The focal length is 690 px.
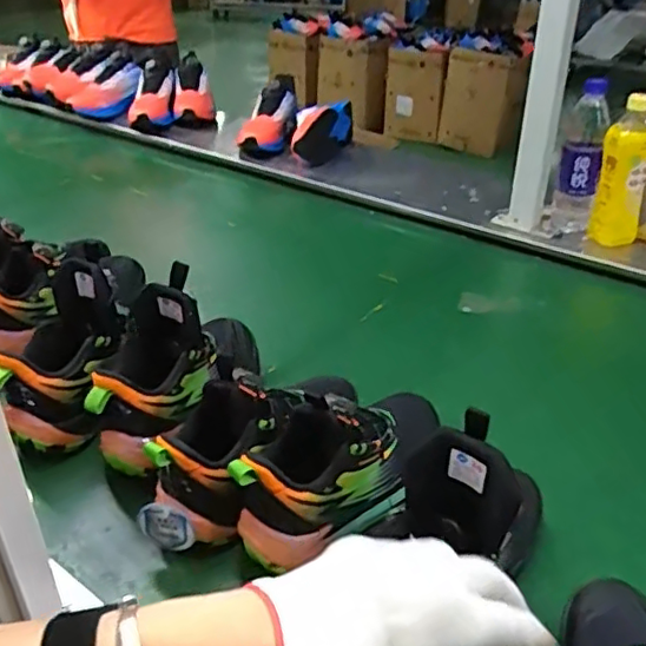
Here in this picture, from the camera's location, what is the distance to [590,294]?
101.1 cm

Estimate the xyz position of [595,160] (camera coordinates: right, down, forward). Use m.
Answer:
(0.403, -0.239, 1.015)

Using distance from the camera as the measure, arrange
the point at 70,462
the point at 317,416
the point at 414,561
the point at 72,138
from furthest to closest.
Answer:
the point at 72,138 > the point at 70,462 > the point at 317,416 > the point at 414,561

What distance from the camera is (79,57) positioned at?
165.0 centimetres

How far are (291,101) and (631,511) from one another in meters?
1.078

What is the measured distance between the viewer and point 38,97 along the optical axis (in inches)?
66.00

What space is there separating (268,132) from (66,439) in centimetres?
87.1

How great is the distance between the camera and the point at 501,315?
3.067 ft

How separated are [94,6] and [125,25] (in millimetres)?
107

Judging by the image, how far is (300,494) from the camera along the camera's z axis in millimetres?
532

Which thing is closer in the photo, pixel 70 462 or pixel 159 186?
pixel 70 462

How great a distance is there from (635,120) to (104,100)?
1.180 m

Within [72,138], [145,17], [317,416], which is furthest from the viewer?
[145,17]

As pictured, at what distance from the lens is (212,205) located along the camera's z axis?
1267 millimetres

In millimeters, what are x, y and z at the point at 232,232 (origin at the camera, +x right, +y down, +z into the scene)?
(-157, -157, 1195)

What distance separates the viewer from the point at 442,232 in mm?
1148

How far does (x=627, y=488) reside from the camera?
25.50 inches

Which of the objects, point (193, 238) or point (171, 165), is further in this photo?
point (171, 165)

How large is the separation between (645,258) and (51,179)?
3.614 ft

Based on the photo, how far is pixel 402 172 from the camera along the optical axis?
126.1 cm

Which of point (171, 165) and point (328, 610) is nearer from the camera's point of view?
point (328, 610)

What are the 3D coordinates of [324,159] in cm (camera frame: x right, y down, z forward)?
(0.3, -31.7, 133.7)

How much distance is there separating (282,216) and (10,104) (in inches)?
39.90
